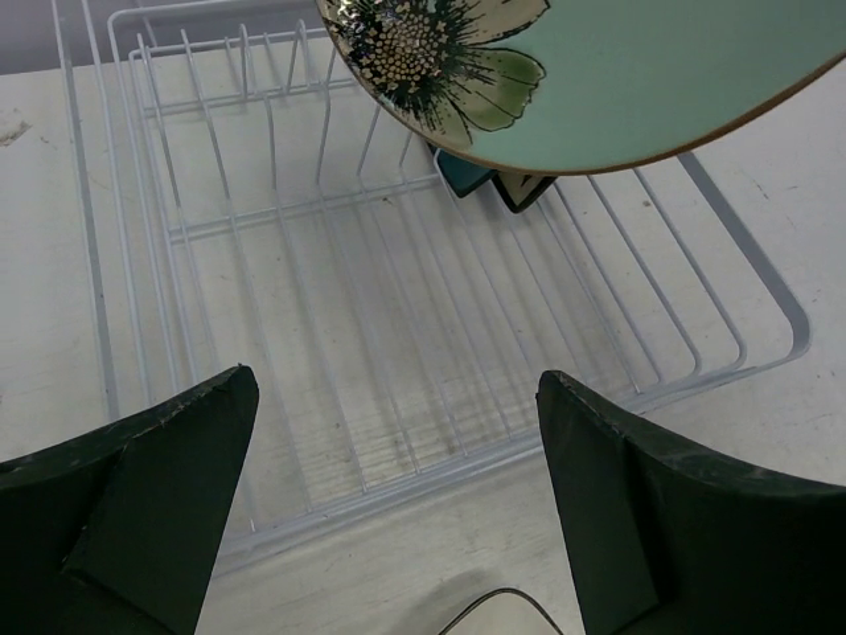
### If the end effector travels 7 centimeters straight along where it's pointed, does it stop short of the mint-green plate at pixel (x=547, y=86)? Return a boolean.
True

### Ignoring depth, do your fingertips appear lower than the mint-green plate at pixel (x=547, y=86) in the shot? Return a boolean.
True.

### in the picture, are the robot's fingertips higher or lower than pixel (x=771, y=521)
In the picture, the robot's fingertips appear higher than pixel (x=771, y=521).

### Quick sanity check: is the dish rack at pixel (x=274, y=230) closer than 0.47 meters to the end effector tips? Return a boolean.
True

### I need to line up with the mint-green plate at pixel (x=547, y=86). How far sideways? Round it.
For the mint-green plate at pixel (x=547, y=86): 0.05 meters right.

